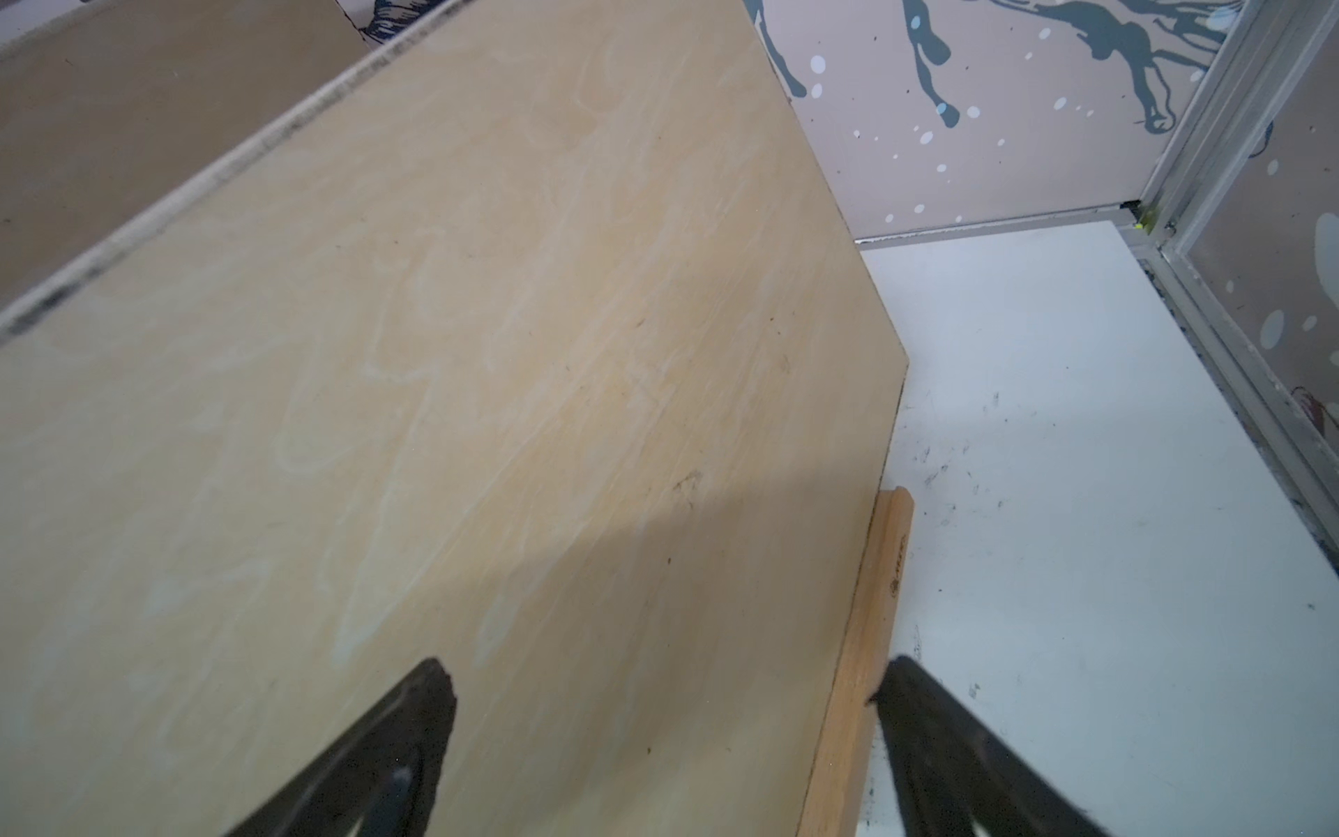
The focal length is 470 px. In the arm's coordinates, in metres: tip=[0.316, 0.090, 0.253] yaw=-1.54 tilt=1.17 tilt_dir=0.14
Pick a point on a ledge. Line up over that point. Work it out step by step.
Ledge: at (865, 652)
Going straight down, the gripper lands at: (749, 758)
Error right in the image ~ 0.060 m
Error up in the image ~ 0.047 m
Image right, in the arm's axes = (cos(yaw), sin(yaw)) = (cos(-1.54), sin(-1.54)) = (0.031, -1.000)
Image up, in the arm's axes = (-sin(yaw), cos(yaw)) = (1.000, 0.031)
Move = error right * image right + error up * image up = 0.060 * (0.031, -1.000) + 0.047 * (1.000, 0.031) = (0.049, -0.059) m
Target = tip + move = (0.316, 0.090) + (0.049, -0.059) = (0.365, 0.031) m
Length of the move = sqrt(0.049**2 + (-0.059)**2) = 0.077 m
Lined up already (within 0.02 m)? 0.077 >= 0.02, so no
